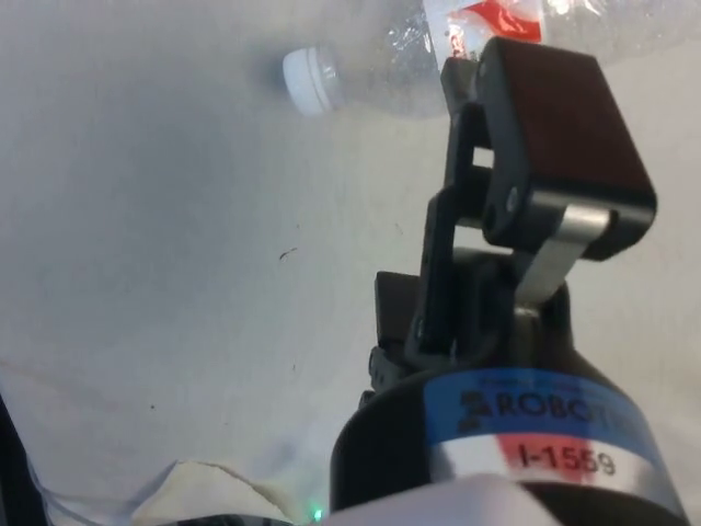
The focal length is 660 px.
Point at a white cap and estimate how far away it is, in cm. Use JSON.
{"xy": [302, 71], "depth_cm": 32.4}
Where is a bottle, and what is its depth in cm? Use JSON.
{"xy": [383, 49], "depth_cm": 30.6}
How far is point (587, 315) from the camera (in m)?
0.512
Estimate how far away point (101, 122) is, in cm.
38.5
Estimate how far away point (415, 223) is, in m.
0.443
